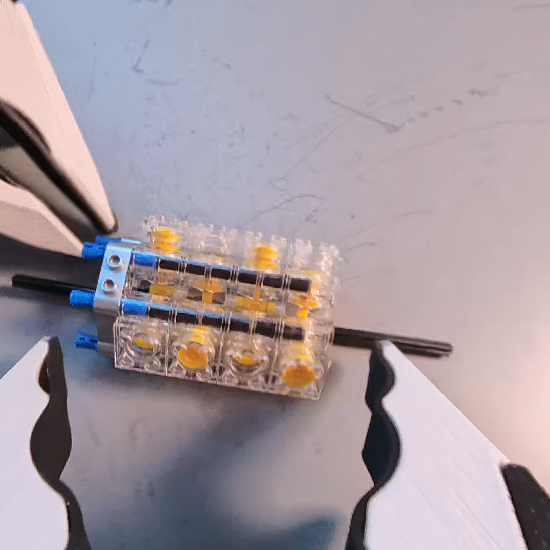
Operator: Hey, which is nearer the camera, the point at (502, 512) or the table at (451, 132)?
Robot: The point at (502, 512).
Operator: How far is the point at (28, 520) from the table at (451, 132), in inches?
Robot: 7.8 inches.
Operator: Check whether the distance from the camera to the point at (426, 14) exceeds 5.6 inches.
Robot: Yes.
